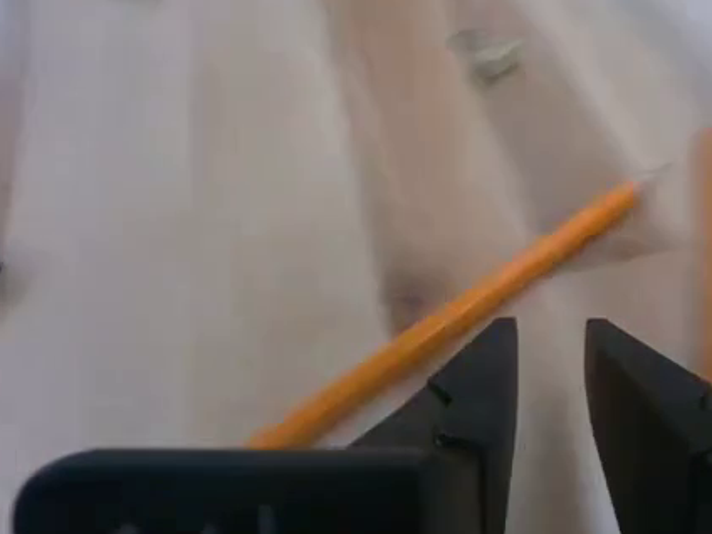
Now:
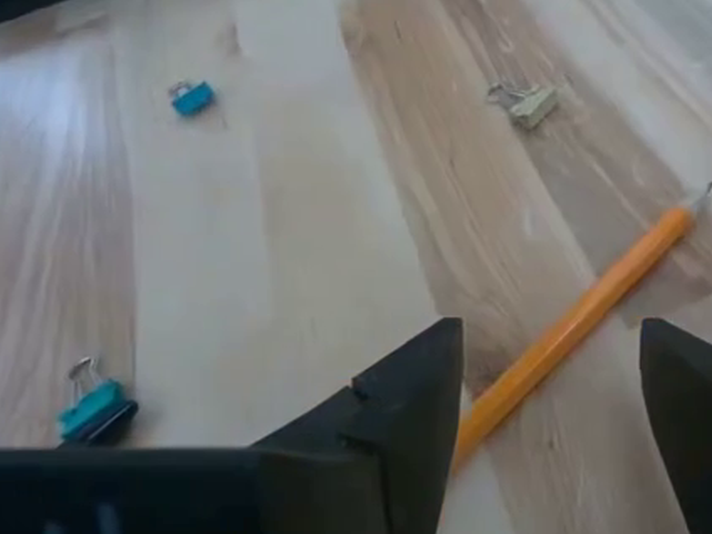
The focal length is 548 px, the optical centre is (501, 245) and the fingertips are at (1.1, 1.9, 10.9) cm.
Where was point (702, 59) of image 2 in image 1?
[660, 49]
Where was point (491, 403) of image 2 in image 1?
[413, 340]
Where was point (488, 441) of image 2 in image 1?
[406, 376]
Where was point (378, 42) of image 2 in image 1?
out of view
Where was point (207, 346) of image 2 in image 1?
[100, 220]
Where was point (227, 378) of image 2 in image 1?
[119, 256]
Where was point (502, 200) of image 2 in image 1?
[449, 139]
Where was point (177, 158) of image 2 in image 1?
[96, 22]
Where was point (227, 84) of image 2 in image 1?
out of view
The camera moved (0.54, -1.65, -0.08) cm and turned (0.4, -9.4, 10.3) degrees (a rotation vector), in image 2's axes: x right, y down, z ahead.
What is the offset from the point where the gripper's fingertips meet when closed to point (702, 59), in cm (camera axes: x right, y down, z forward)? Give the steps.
In image 1: (660, 49)
Lens distortion: small
With the camera's turn undone = (660, 49) rotated by (-0.4, 9.4, -10.3) degrees = (722, 7)
Disparity in y = 7 − 59 = -52 px
Pixels from centre = 7 − 245 = -238 px
Depth = (focal length × move down − pixels from centre × move ahead) ÷ disparity = (548 × (-1.65) − (-238) × (-0.08)) ÷ (-52) = (-904.2 − 19.04) ÷ (-52) = -923.24 ÷ (-52) = 17.8 cm
Right of the camera = (x − centre x) × depth ÷ focal length = (702 − 501) × 17.8 ÷ 548 = 6.5 cm
Down from the camera = (y − centre y) × depth ÷ focal length = (59 − 245) × 17.8 ÷ 548 = -6.0 cm
Offset = (right, down, depth) − fingertips = (6.5, -6.0, 17.8) − (1.1, 1.9, 10.9) = (5.4, -7.9, 6.9) cm
Would closing now pinch that exact spot? no
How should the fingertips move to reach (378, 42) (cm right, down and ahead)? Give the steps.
In image 1: out of view, so can't triangulate
Depth ≈ 22.0 cm
Right of the camera = (x − centre x) × depth ÷ focal length = (378 − 501) × 22.0 ÷ 548 = -4.9 cm
Down from the camera = (y − centre y) × depth ÷ focal length = (42 − 245) × 22.0 ÷ 548 = -8.1 cm
Offset = (right, down, depth) − fingertips = (-4.9, -8.1, 22.0) − (1.1, 1.9, 10.9) = (-6.0, -10.0, 11.1) cm
Would closing now pinch that exact spot? no
